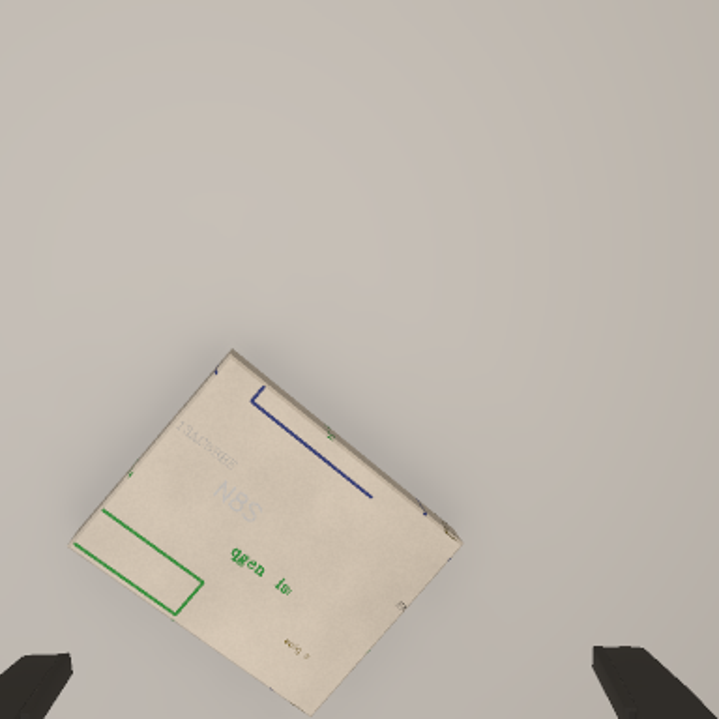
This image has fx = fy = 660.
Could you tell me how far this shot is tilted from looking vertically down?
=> around 12 deg
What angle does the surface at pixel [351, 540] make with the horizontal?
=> around 0 deg
